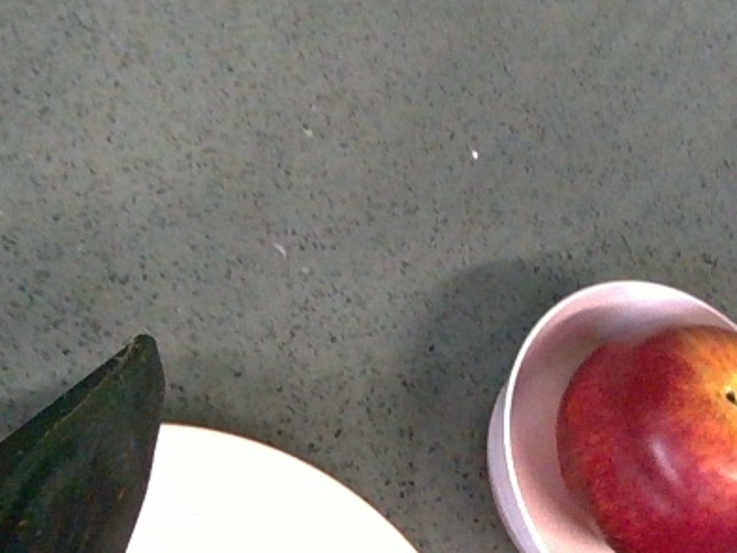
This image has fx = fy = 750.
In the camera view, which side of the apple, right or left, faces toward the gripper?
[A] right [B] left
[B]
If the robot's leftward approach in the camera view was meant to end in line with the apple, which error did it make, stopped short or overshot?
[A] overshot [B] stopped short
[A]
